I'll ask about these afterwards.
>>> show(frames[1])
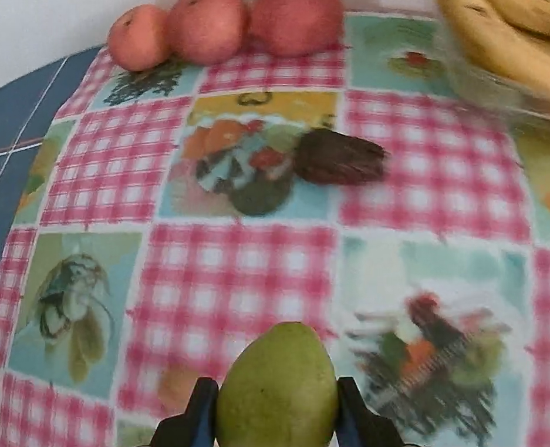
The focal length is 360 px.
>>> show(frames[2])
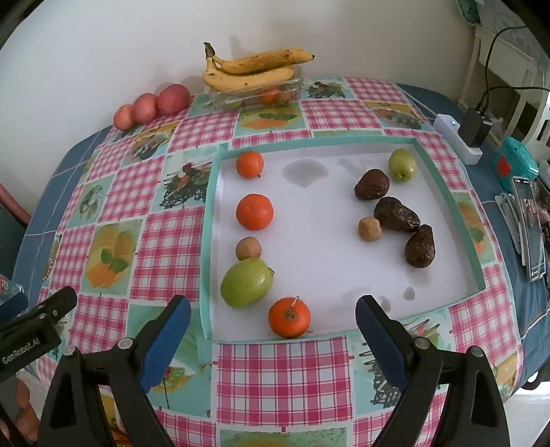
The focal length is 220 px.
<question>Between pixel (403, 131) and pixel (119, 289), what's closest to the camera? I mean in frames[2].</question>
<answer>Pixel (119, 289).</answer>
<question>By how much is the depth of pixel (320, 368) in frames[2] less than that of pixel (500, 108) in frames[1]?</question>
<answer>3.6 cm.</answer>
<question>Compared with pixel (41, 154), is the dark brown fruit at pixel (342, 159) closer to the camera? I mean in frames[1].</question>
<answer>Yes.</answer>
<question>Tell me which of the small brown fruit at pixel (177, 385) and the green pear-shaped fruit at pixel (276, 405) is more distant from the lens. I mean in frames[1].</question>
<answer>The small brown fruit.</answer>
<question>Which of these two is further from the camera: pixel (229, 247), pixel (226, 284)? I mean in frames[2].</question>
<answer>Pixel (229, 247).</answer>
